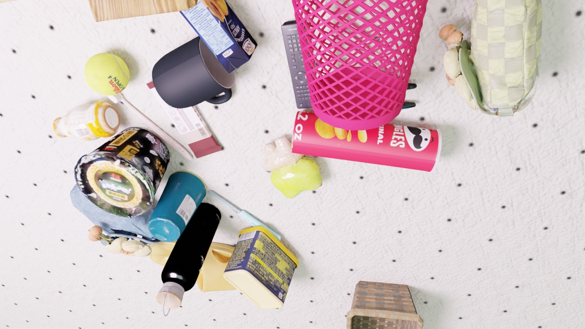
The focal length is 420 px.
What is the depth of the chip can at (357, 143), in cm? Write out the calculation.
Opposite edges: (292, 132), (440, 151)
Real size across the view ~ 23.4 cm
Apparent size = sqrt((440 - 292)**2 + (151 - 132)**2) = 149 px
Distance from the camera = focal length * real size / apparent size = 420 * 23.4 / 149 = 66.0 cm
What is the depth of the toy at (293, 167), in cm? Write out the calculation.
Opposite edges: (277, 138), (304, 191)
Real size across the view ~ 10.3 cm
Apparent size = sqrt((304 - 277)**2 + (191 - 138)**2) = 59 px
Distance from the camera = focal length * real size / apparent size = 420 * 10.3 / 59 = 73.3 cm
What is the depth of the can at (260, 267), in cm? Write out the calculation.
Opposite edges: (272, 234), (247, 297)
Real size across the view ~ 13.6 cm
Apparent size = sqrt((272 - 247)**2 + (297 - 234)**2) = 68 px
Distance from the camera = focal length * real size / apparent size = 420 * 13.6 / 68 = 84.0 cm
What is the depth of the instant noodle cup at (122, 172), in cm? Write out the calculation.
Opposite edges: (74, 168), (166, 168)
Real size across the view ~ 16.0 cm
Apparent size = 166 - 74 = 92 px
Distance from the camera = focal length * real size / apparent size = 420 * 16.0 / 92 = 73.0 cm
